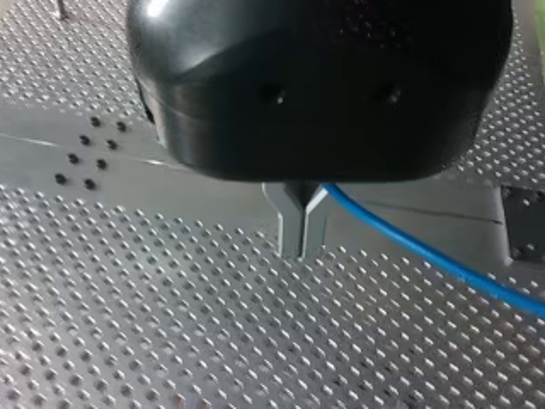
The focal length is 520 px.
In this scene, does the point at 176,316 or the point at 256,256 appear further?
the point at 256,256

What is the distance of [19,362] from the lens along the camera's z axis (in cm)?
39.5

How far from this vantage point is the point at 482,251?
1.655 feet

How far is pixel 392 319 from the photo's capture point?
0.447 metres

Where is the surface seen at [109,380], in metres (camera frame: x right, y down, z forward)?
(-0.125, 0.135, 0.392)

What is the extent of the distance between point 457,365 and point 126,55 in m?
0.525

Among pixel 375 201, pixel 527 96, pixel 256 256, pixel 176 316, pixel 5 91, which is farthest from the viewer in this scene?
pixel 527 96

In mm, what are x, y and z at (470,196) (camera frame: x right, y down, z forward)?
(209, -8, 551)

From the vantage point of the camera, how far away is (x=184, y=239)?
1.587 ft

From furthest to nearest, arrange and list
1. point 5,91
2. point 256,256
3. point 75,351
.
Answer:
point 5,91
point 256,256
point 75,351

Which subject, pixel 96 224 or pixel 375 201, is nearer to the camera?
pixel 96 224

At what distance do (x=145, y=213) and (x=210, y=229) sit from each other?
66mm

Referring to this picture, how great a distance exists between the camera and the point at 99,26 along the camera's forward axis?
704 millimetres

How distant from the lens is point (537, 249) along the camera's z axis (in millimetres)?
505

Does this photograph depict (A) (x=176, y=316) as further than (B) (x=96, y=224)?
No

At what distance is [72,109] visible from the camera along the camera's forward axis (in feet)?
1.936

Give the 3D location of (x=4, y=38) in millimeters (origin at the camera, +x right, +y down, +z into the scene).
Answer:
(-345, -214, 669)

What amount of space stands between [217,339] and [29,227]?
209 millimetres

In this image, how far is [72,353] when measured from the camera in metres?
0.403

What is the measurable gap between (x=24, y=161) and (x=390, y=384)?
1.363 feet

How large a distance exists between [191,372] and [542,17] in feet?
2.448

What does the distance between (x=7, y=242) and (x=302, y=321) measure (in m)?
0.276

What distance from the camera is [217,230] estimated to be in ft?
1.624
